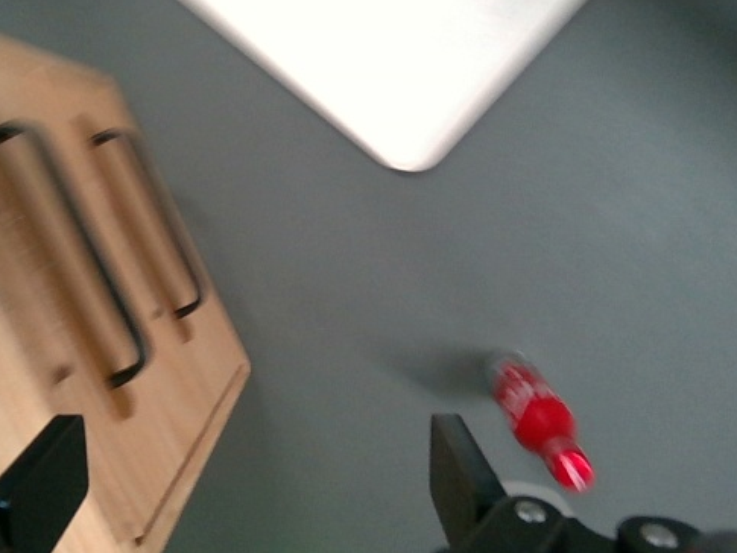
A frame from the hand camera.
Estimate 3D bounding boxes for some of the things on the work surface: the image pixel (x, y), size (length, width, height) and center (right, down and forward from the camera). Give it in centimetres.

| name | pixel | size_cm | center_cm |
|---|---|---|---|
| red bottle | [537, 417] | [5.0, 4.8, 16.5] | [14.6, 11.8, 56.0] |

